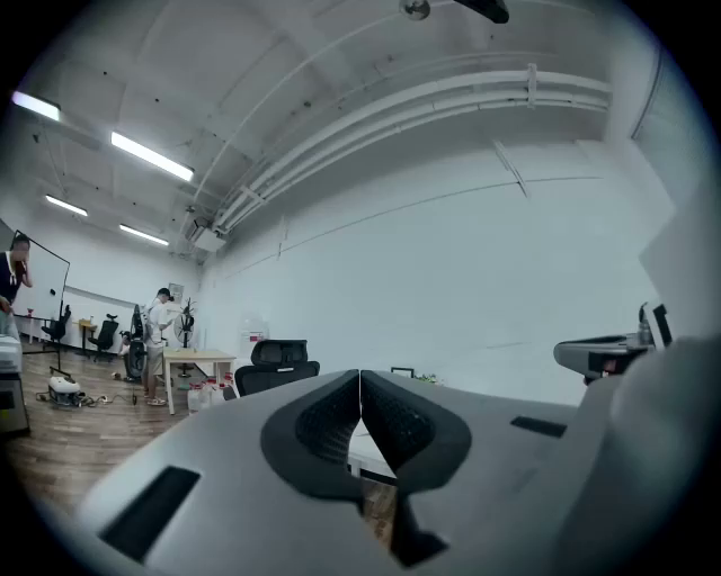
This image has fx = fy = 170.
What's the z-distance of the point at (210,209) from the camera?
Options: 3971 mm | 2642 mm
2642 mm
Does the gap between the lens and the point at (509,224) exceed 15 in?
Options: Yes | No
Yes
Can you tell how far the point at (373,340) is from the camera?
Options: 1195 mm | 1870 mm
1195 mm
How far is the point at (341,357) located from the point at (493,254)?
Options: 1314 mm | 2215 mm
1314 mm
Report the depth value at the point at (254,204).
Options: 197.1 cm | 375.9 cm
197.1 cm
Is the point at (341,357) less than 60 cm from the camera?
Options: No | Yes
No
